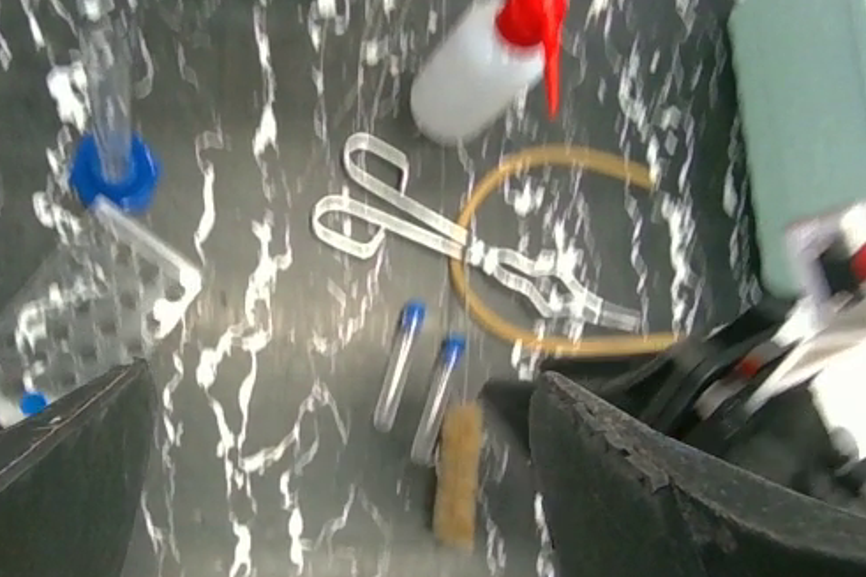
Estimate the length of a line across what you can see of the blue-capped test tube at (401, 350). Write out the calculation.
Physical size ≈ 8.6 cm
Edges: (379, 428), (416, 303)
Size in pixels = √((416 - 379)² + (428 - 303)²) = 130 px
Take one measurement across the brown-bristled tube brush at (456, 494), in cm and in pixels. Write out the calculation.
Physical size ≈ 8.9 cm
Edges: (452, 545), (464, 402)
Size in pixels = √((464 - 452)² + (545 - 402)²) = 144 px
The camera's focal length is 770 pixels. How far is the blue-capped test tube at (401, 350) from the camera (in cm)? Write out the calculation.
Distance = focal length × physical size / size in pixels = 770 × 8.6 / 130 = 50.9 cm
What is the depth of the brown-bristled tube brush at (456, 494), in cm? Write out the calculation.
Distance = focal length × physical size / size in pixels = 770 × 8.9 / 144 = 47.6 cm
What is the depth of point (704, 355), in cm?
27.2
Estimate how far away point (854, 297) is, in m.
0.25
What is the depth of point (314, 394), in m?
0.49
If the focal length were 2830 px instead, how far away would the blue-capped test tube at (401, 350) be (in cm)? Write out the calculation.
Distance = focal length × physical size / size in pixels = 2830 × 8.6 / 130 = 187.2 cm
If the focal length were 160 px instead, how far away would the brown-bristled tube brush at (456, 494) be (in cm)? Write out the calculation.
Distance = focal length × physical size / size in pixels = 160 × 8.9 / 144 = 9.9 cm
